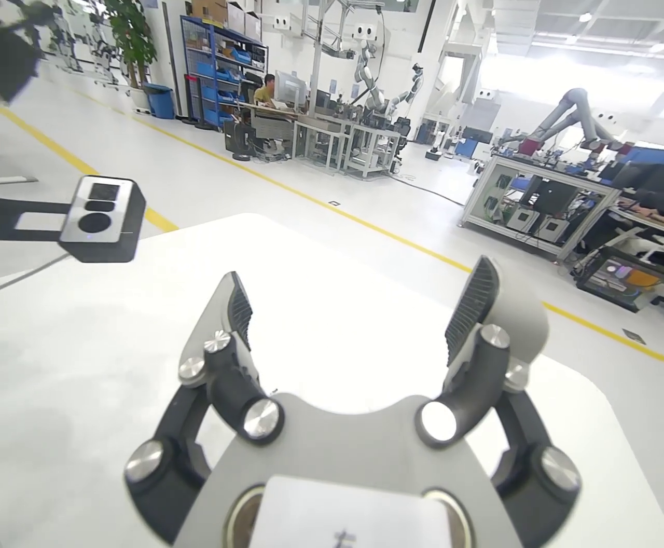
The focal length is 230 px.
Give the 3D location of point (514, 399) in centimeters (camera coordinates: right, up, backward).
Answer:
(5.2, -4.6, -7.4)

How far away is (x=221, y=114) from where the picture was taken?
14.049 ft

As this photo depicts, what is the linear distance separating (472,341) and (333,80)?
18.913 feet

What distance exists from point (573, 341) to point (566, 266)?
55.67 inches

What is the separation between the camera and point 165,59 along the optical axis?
12.900ft

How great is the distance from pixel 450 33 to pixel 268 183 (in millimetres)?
5442

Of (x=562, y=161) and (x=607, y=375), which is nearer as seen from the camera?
(x=607, y=375)

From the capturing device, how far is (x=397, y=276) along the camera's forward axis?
1880 mm

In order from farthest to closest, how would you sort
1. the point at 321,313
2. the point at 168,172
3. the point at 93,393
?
the point at 168,172
the point at 321,313
the point at 93,393

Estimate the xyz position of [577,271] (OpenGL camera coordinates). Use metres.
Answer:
(2.348, -0.161, -2.412)

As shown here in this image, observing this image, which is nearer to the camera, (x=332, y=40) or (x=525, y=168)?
(x=525, y=168)

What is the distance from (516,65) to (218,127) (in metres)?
6.416

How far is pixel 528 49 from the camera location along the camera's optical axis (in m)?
4.929

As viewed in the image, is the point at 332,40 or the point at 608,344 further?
the point at 332,40

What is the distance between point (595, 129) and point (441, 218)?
1754 mm

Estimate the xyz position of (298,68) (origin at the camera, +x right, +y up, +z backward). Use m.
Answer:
(-1.202, 4.218, -5.189)

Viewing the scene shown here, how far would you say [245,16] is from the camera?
158.75 inches

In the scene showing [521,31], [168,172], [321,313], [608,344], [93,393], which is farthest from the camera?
[521,31]

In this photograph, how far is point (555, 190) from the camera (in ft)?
8.713

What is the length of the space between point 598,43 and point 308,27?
18.074 feet

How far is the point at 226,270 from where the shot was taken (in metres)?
0.521

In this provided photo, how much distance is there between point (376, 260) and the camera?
2011 mm

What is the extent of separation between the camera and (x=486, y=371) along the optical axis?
0.228ft
